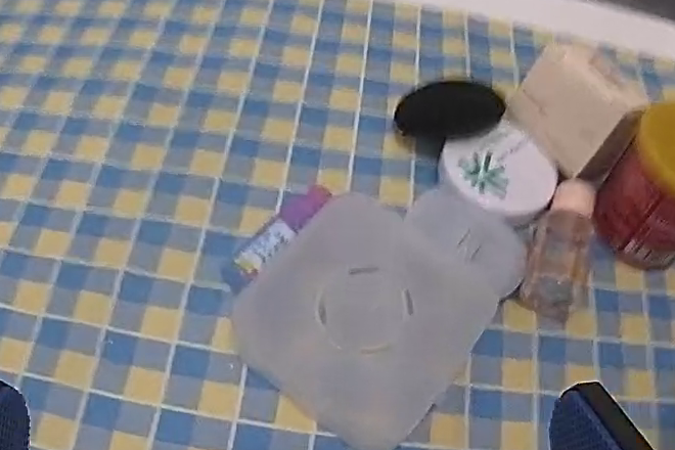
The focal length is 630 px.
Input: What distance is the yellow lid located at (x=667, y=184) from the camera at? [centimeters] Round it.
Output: Maybe 22 cm.
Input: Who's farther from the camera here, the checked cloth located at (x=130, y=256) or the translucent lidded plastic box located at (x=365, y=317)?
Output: The checked cloth is the farther one.
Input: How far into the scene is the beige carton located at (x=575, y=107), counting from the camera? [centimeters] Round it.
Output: 27 cm.
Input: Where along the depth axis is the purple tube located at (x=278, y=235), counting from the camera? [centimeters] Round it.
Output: Somewhere near 25 cm.
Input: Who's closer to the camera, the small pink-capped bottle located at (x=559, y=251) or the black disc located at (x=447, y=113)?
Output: The small pink-capped bottle is the nearer one.
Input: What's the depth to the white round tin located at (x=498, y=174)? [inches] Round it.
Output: Its depth is about 11 in.
